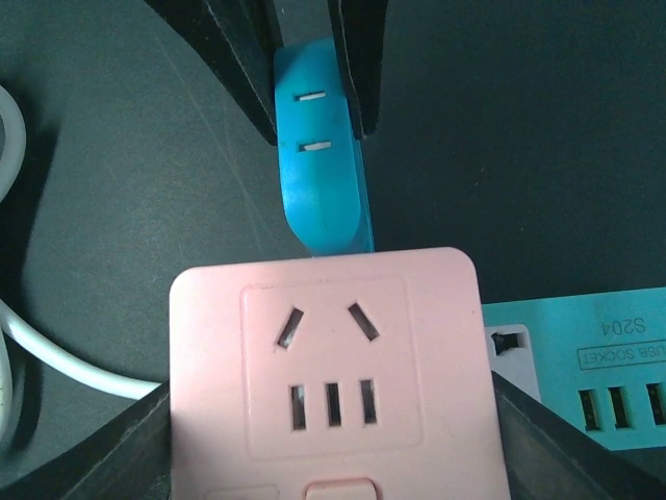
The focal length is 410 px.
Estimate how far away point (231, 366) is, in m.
0.075
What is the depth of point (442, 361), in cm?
7.5
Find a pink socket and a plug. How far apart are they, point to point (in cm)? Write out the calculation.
Pink socket: pixel (328, 365), depth ≈ 7.5 cm
Plug: pixel (321, 198), depth ≈ 8.8 cm
Gap in the image plane ≈ 3.2 cm
Depth gap = 8.8 − 7.5 = 1.3 cm
Total distance = √(gap in the image plane² + depth gap²) = √(3.2² + 1.3²) = 3.5 cm
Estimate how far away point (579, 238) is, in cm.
16.8
